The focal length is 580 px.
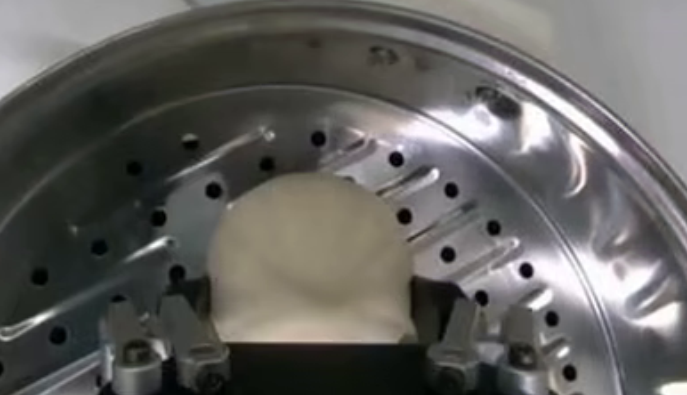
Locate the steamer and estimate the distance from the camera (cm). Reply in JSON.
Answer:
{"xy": [632, 266], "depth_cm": 22.6}

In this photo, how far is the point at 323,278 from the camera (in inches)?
8.45

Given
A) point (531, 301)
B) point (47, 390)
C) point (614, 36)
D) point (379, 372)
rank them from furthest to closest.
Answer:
point (614, 36) > point (531, 301) > point (47, 390) > point (379, 372)

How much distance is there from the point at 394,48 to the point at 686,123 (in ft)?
1.231

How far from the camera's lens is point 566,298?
0.832 feet

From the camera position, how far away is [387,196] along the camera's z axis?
9.83 inches

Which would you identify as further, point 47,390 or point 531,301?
point 531,301

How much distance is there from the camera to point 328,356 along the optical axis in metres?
0.163

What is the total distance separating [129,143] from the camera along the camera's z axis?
0.737ft

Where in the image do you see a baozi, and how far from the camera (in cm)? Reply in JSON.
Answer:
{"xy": [303, 258], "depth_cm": 21.6}

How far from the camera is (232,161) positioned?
0.237 meters

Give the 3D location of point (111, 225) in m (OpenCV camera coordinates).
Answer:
(-0.092, 0.011, 0.225)

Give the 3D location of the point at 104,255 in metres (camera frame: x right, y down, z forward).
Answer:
(-0.095, 0.023, 0.224)

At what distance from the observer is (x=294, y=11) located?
7.11 inches

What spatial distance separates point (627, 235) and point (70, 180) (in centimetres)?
20.8

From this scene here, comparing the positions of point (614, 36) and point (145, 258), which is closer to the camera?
point (145, 258)

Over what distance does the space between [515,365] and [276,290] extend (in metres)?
0.087

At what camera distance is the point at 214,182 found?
0.236 metres

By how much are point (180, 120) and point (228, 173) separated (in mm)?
29
